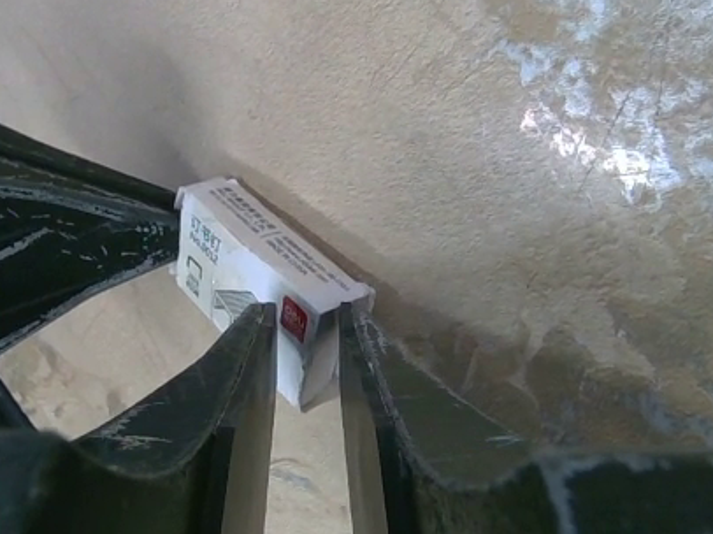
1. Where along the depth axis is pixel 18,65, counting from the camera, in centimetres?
I'd estimate 25.2 centimetres.
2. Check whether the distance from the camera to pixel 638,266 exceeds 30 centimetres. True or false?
false
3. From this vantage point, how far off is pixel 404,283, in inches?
Close to 6.1 inches.
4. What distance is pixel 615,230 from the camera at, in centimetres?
It's roughly 12.1 centimetres from the lens.
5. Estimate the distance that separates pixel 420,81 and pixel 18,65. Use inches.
Around 7.3 inches.
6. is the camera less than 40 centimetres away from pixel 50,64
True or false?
true
